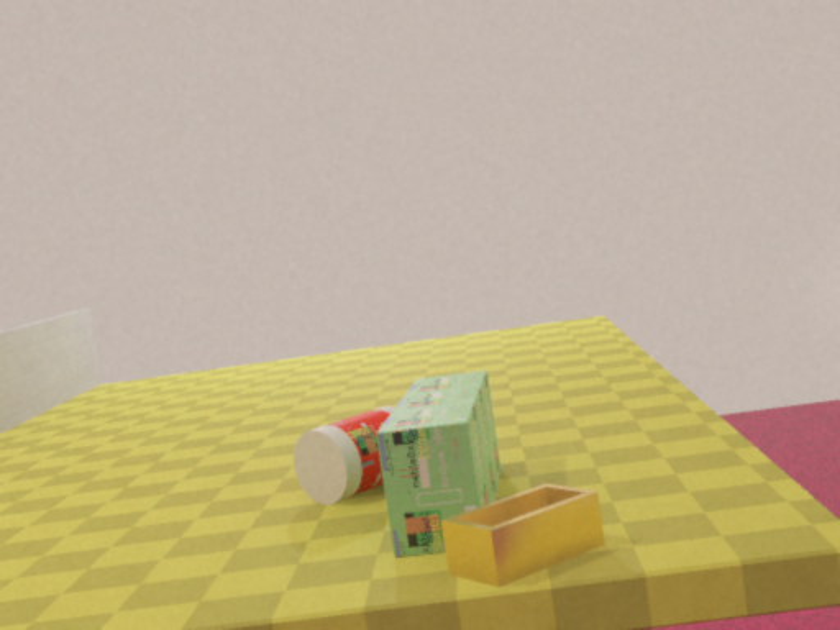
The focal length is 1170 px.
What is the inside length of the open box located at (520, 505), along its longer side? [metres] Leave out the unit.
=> 0.07
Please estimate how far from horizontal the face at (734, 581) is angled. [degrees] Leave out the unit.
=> 90
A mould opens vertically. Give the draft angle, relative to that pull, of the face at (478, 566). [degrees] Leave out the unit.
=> 0
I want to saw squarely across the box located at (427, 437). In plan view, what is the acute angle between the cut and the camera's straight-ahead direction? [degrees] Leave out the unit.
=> 83
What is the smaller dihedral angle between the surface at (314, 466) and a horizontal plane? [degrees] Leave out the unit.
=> 90
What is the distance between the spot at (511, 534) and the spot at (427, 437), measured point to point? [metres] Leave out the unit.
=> 0.09
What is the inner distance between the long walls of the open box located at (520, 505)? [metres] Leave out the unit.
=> 0.03
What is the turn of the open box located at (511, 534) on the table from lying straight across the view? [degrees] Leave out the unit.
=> 37
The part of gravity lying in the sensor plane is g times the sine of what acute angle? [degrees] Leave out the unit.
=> 85
